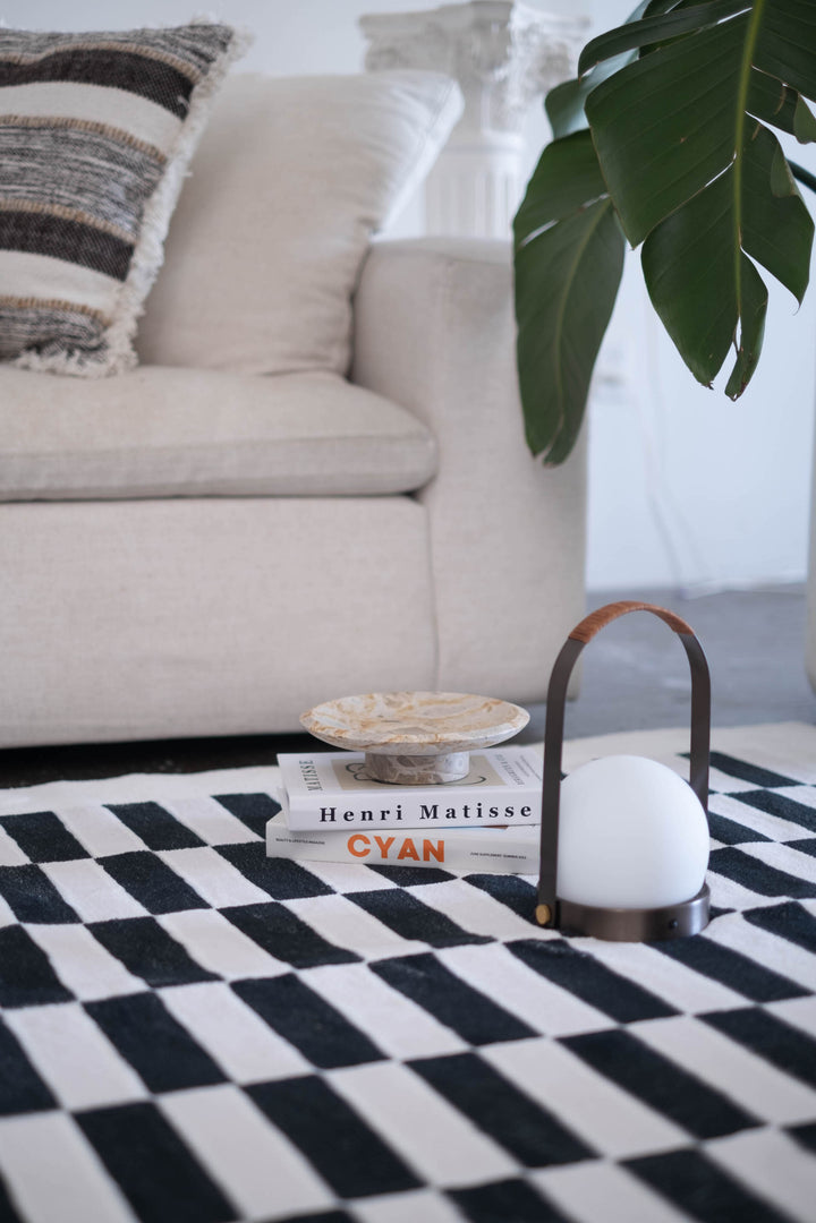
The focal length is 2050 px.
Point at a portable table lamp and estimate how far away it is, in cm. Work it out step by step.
Position in the image: (625, 819)
Endpoints: (621, 941), (631, 600)
Apparent size = sqrt((631 - 621)^2 + (941 - 600)^2) = 341 px
Actual size: about 25.2 cm
Distance = focal length * actual size / apparent size = 2050 * 25.2 / 341 = 151.5 cm
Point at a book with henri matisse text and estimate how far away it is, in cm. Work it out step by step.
Position in the image: (410, 806)
Endpoints: (282, 796), (540, 792)
Apparent size = sqrt((540 - 282)^2 + (796 - 792)^2) = 258 px
Actual size: about 21.1 cm
Distance = focal length * actual size / apparent size = 2050 * 21.1 / 258 = 167.7 cm
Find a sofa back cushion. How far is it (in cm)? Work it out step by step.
Position in the image: (289, 215)
Endpoints: (181, 365), (401, 71)
Apparent size = sqrt((401 - 181)^2 + (365 - 71)^2) = 367 px
Actual size: about 41.8 cm
Distance = focal length * actual size / apparent size = 2050 * 41.8 / 367 = 233.5 cm
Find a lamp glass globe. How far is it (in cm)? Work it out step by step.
Position in the image: (630, 836)
Endpoints: (574, 770), (686, 899)
Apparent size = sqrt((686 - 574)^2 + (899 - 770)^2) = 171 px
Actual size: about 12.6 cm
Distance = focal length * actual size / apparent size = 2050 * 12.6 / 171 = 151.1 cm
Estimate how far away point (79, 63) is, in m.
2.23
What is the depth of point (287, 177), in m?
2.33
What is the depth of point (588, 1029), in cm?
140.2
